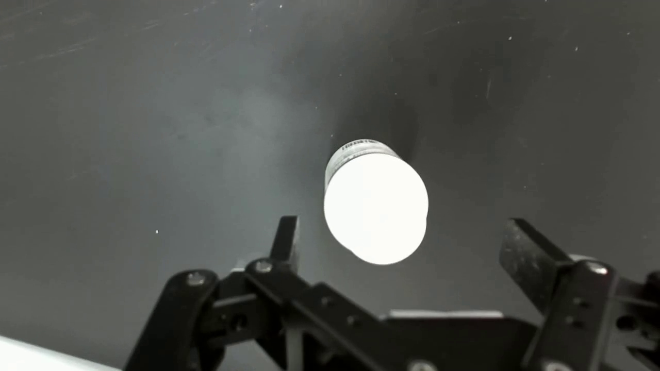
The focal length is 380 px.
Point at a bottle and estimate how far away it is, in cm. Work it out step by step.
Location: (376, 206)
Opposite edges: (324, 200), (428, 204)
Span in the image = √((428 - 324)² + (204 - 200)²) = 104 px
True span ≈ 5.3 cm
Distance = focal length · true span / span in the image = 380 · 5.3 / 104 = 19.4 cm
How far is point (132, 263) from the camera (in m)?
0.285
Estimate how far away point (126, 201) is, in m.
0.272
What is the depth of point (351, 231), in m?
0.185
